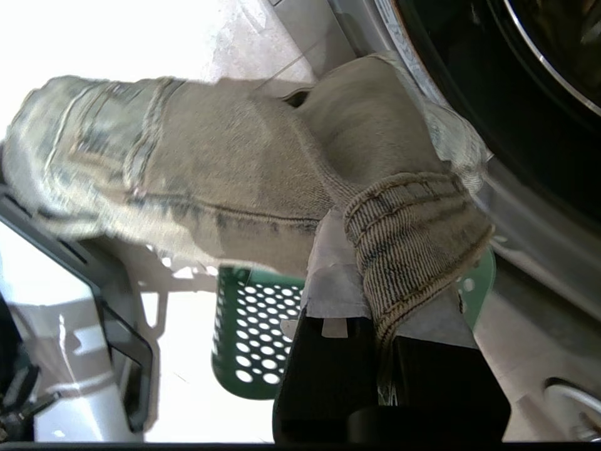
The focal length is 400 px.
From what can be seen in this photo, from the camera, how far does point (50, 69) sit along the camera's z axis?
2.136ft

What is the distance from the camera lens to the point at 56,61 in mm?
649

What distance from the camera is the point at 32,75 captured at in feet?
2.128

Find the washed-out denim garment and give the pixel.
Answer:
(192, 175)

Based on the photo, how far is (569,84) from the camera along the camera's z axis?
1.330 feet

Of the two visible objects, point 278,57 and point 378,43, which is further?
point 278,57

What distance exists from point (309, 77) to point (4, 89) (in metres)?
0.473

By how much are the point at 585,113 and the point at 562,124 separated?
0.083 ft

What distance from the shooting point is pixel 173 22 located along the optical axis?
2.169 ft

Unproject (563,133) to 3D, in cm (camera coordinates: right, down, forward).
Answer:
(27.6, -9.6, 40.3)

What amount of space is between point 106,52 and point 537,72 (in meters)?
0.616

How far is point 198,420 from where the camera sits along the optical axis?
93.9cm

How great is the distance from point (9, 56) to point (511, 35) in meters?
0.694

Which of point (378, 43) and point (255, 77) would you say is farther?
point (255, 77)

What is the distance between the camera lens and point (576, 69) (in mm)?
414

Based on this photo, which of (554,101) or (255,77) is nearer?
(554,101)

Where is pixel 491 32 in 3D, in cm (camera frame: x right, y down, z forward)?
(19.8, -20.0, 40.3)

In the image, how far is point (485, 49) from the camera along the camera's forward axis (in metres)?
0.407
